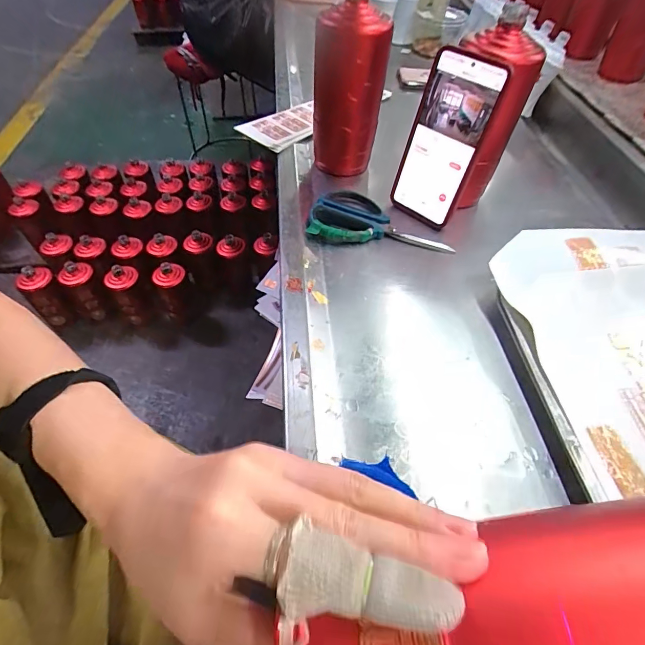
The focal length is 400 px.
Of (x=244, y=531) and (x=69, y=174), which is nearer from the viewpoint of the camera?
(x=244, y=531)

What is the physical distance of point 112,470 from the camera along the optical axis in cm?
20.5

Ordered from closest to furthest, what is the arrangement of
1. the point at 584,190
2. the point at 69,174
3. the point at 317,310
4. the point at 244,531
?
the point at 244,531, the point at 317,310, the point at 584,190, the point at 69,174

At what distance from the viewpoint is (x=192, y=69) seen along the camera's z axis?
1.392 meters

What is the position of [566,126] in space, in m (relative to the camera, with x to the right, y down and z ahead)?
(0.419, -0.337, 0.693)

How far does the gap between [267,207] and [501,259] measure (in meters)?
0.934

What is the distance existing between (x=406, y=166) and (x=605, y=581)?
428mm

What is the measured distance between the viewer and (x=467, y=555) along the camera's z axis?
0.147 meters

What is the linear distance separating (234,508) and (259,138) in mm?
532

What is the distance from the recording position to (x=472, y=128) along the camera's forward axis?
0.415 metres

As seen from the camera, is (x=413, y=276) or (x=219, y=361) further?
(x=219, y=361)

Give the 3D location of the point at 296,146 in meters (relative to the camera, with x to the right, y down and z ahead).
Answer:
(-0.037, -0.251, 0.574)

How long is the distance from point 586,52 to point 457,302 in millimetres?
847

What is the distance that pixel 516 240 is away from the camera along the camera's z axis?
41.8 centimetres

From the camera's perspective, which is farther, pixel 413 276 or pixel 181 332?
pixel 181 332

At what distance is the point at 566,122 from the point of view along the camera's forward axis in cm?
69.2

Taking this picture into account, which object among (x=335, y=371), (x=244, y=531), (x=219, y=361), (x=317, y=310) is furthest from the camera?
(x=219, y=361)

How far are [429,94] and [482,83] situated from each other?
2.09 inches

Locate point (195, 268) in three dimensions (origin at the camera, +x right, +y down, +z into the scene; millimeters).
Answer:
(-373, -159, 1186)

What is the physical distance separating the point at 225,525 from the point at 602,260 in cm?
44.2

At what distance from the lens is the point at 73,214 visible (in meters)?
1.202

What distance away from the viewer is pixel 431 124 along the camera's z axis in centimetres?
44.3

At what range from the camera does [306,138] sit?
1.935ft
